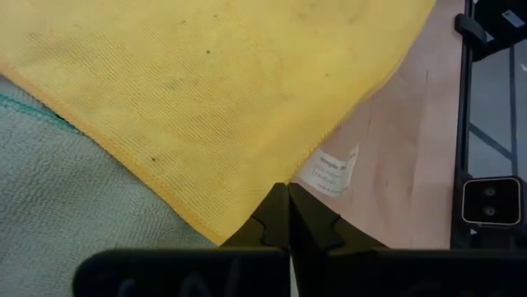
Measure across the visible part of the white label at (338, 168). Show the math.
Real span ≈ 3.7 cm
Opposite edges: (315, 152), (351, 177)
Span in pixels = √((351 − 315)² + (177 − 152)²) = 44 px
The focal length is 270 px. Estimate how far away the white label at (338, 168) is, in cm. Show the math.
Distance from the camera = focal length × real span / span in pixels = 270 × 3.7 / 44 = 22.7 cm
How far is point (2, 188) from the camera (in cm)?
10.9
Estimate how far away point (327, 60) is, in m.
0.231
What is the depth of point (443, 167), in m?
0.271
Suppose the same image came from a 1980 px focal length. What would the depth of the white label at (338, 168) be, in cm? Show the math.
Distance from the camera = focal length × real span / span in pixels = 1980 × 3.7 / 44 = 166.5 cm
